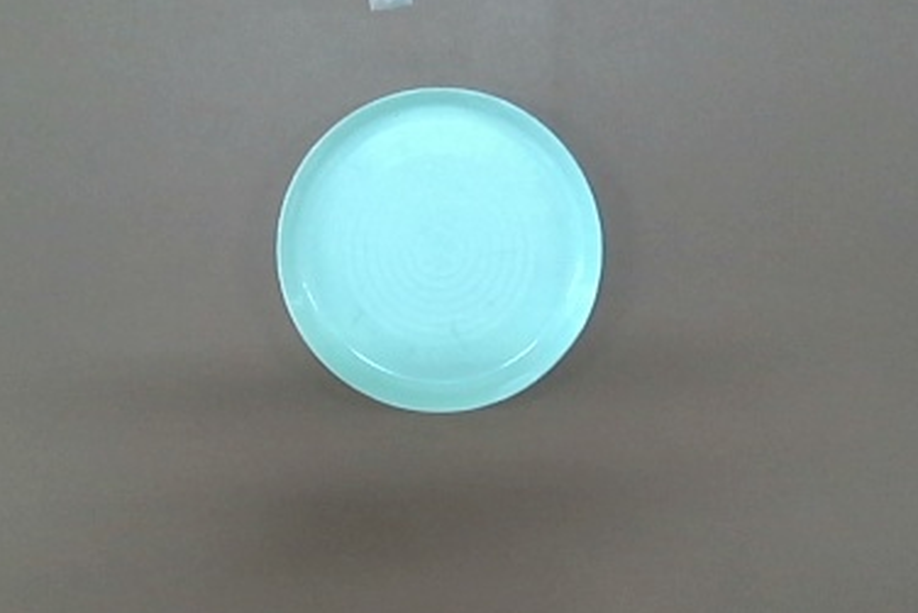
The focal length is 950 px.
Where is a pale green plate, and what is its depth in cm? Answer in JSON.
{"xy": [438, 221], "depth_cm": 54.5}
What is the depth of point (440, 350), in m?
0.559
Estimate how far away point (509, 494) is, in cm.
57.9
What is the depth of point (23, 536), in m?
0.584
